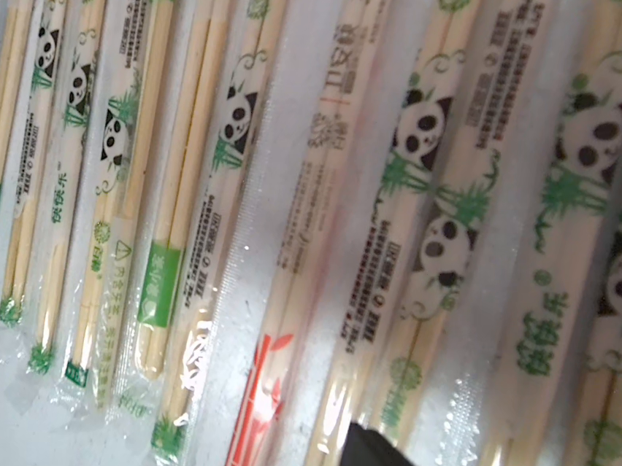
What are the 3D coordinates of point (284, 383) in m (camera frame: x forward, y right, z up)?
(0.158, -0.010, -0.042)

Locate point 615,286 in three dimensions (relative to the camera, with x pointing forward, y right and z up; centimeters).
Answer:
(13.9, 6.3, -1.0)

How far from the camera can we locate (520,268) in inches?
5.69

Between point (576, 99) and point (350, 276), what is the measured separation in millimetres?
67

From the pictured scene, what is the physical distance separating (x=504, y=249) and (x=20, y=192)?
173 mm

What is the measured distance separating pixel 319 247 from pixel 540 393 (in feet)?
0.192

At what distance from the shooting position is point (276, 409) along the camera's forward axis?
6.31 inches

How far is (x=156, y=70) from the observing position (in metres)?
0.162

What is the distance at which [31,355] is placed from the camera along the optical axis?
7.55 inches

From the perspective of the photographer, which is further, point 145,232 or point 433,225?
point 145,232

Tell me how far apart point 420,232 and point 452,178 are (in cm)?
1.6

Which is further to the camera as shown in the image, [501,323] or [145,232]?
[145,232]

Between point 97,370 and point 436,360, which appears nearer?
point 436,360

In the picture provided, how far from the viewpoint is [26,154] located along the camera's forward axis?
184 millimetres

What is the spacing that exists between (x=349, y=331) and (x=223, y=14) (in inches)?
3.91

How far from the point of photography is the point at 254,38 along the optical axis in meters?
0.154

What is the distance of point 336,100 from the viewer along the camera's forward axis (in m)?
0.149

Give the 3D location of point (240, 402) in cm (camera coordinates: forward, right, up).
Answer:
(17.1, -2.5, -5.3)

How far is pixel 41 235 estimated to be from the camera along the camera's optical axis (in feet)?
0.610

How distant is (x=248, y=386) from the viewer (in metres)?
0.163
